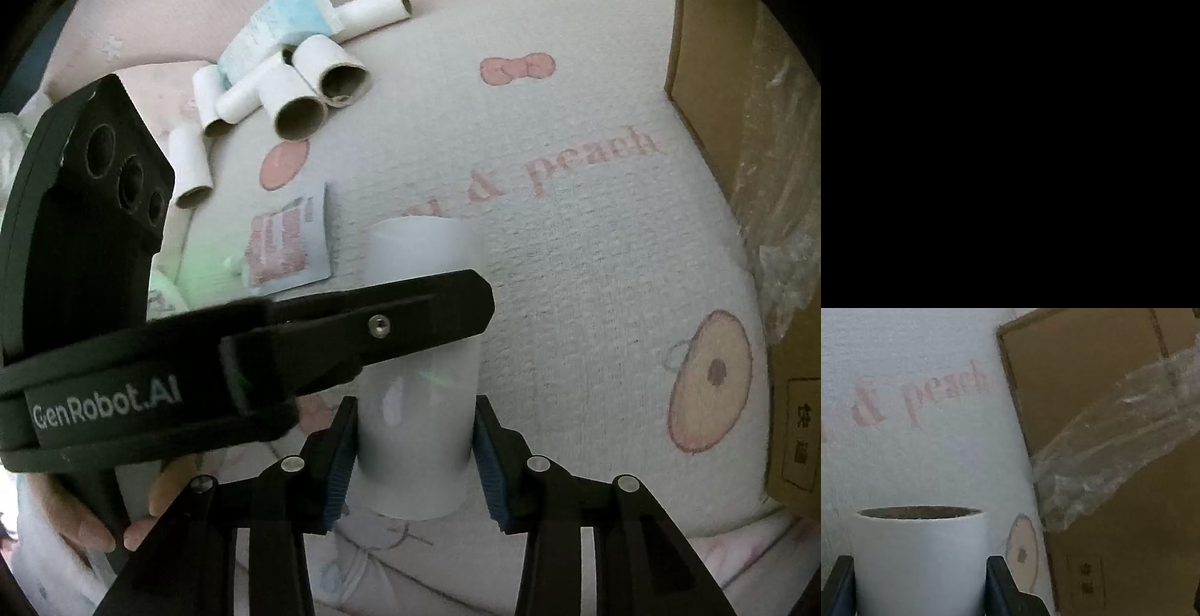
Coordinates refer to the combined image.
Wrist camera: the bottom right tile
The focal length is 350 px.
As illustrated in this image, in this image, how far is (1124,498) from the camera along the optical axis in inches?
9.46

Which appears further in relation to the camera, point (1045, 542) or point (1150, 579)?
point (1045, 542)

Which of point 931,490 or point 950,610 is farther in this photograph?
point 931,490

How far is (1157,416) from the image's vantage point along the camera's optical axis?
21.5 centimetres

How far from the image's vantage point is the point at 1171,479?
0.220 m

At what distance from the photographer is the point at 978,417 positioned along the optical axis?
22.9cm

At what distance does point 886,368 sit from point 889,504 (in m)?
0.069

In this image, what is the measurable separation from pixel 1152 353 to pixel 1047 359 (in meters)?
0.079

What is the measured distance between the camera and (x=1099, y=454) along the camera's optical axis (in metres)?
0.241

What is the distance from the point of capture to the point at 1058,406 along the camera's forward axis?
10.00 inches

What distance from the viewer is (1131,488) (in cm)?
23.6

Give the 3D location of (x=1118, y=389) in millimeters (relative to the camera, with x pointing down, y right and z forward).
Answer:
(-48, 75, 227)

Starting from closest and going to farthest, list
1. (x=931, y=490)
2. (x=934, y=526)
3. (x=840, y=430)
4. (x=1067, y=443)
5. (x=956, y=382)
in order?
(x=934, y=526) < (x=840, y=430) < (x=931, y=490) < (x=956, y=382) < (x=1067, y=443)

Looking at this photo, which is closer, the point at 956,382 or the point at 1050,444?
the point at 956,382

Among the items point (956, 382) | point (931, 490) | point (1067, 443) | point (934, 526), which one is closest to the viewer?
point (934, 526)

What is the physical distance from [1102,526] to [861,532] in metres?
0.195

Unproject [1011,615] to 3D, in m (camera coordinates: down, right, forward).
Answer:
(0.041, 0.002, 0.089)

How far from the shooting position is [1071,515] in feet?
0.866

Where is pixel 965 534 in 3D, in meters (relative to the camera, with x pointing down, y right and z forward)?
(0.021, -0.013, 0.099)

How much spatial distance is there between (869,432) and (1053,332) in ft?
0.523

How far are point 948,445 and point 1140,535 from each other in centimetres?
15.0

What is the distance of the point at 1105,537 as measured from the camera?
25.3 centimetres

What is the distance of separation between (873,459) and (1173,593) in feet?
0.738
